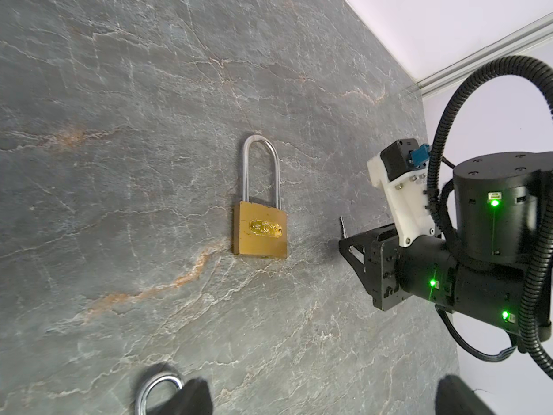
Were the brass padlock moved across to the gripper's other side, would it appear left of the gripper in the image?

No

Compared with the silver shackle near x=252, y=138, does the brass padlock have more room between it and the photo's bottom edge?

No

